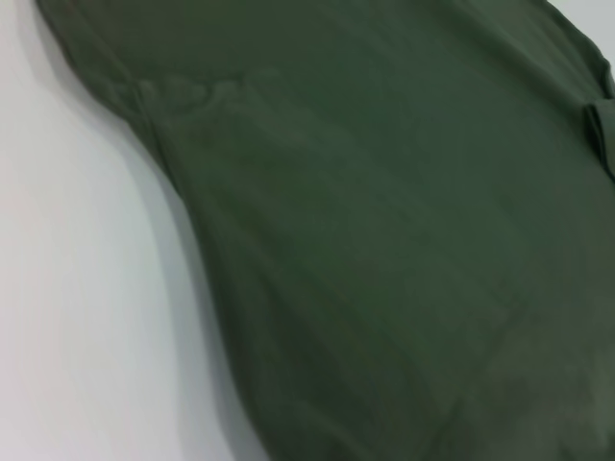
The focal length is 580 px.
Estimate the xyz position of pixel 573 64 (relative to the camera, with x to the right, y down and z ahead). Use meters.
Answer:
(0.245, -0.153, 0.534)

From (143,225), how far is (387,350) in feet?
0.381

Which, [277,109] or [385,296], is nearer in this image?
[385,296]

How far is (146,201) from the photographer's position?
9.84 inches

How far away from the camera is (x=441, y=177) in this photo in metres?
0.347

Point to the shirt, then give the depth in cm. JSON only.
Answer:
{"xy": [385, 250], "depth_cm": 28.9}

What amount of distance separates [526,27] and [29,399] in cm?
51.4

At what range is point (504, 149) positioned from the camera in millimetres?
397

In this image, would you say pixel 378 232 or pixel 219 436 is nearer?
pixel 219 436

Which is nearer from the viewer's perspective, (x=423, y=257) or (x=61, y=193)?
(x=61, y=193)

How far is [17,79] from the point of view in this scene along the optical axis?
0.852 feet

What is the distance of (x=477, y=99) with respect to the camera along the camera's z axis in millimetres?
419

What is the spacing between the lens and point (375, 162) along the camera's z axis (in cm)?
32.7

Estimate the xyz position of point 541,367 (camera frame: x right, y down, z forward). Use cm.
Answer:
(11.7, 6.5, 28.9)

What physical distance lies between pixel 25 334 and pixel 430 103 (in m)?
0.290

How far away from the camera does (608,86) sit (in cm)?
52.6

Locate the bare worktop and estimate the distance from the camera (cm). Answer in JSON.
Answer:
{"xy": [78, 288], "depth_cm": 21.4}

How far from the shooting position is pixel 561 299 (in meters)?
0.328

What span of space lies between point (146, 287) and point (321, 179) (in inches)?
4.40
